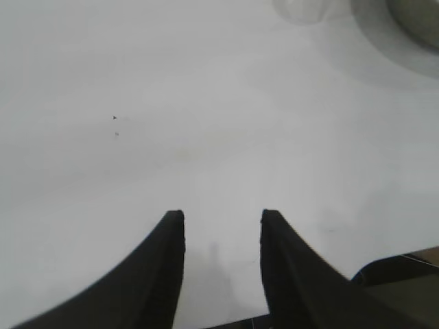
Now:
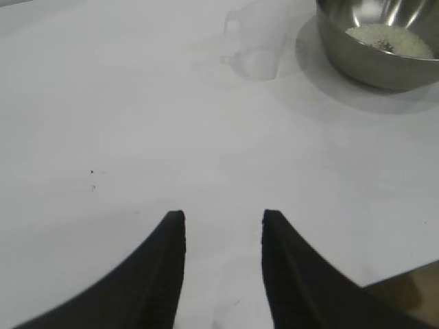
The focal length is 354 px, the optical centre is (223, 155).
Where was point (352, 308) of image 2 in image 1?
on the gripper
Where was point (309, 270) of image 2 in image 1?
on the gripper
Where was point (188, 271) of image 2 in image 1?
[188, 242]
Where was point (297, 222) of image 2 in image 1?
[296, 193]
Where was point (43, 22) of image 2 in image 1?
out of view
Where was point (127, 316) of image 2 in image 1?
on the gripper
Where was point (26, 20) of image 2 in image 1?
out of view
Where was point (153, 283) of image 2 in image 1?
on the gripper
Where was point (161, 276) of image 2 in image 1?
on the gripper
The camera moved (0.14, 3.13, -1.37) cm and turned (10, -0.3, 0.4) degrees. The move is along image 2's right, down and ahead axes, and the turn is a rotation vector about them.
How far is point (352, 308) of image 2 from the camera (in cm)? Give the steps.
Match in image 1: it moves with the camera, so can't triangulate
Estimated depth ≈ 6.8 cm
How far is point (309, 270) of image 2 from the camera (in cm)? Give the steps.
Match in image 1: it moves with the camera, so can't triangulate
Estimated depth ≈ 8.4 cm
